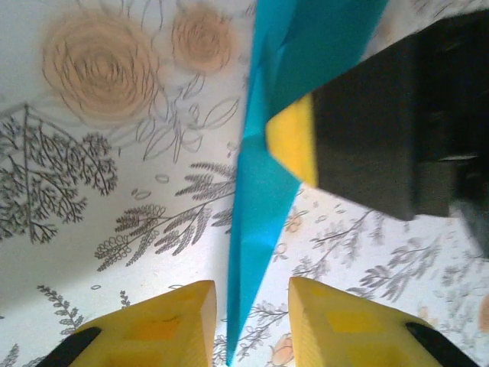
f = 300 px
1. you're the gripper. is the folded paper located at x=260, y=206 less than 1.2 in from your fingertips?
no
